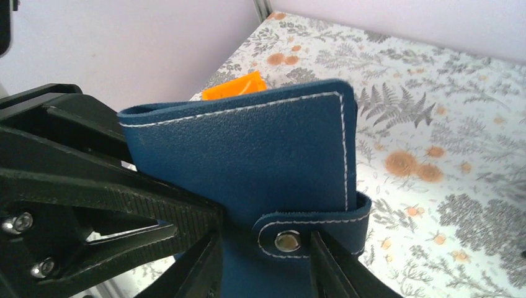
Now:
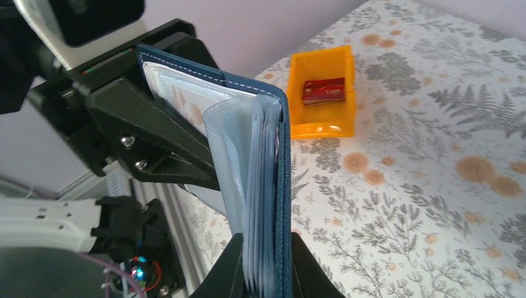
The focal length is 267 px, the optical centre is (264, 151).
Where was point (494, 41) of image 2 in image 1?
[379, 42]
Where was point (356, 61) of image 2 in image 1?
[268, 82]
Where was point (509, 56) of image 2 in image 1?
[395, 53]
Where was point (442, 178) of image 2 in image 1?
[377, 180]
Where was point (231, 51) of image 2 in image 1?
[135, 101]
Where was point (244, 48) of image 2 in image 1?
[149, 94]
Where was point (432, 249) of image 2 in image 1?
[390, 254]
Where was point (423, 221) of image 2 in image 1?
[374, 229]
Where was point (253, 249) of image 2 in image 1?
moved
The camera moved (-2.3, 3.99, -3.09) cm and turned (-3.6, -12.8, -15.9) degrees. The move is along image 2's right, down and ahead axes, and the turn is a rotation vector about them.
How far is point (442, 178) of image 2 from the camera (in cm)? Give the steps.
Match in image 1: (377, 180)
Lens distortion: small
Without the rotation = (377, 180) rotated by (3.6, 12.8, 15.9) degrees = (442, 208)
Parallax in y = 208 - 178 = 30 px
Pixels from centre = 208 - 151 = 57 px
Depth = (focal length × move down - pixels from centre × move ahead) / parallax = (267 × 3.99 - 57 × (-3.09)) / 30 = (1065.33 - (-176.13)) / 30 = 1241.46 / 30 = 41.4 cm
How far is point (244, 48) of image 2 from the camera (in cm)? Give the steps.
Match in image 1: (149, 94)
Lens distortion: small
Without the rotation = (149, 94) rotated by (3.6, 12.8, 15.9) degrees = (233, 60)
Parallax in y = 60 - 48 = 12 px
Pixels from centre = 60 - 151 = -91 px
Depth = (focal length × move down - pixels from centre × move ahead) / parallax = (267 × 3.99 - (-91) × (-3.09)) / 12 = (1065.33 - 281.19) / 12 = 784.14 / 12 = 65.3 cm
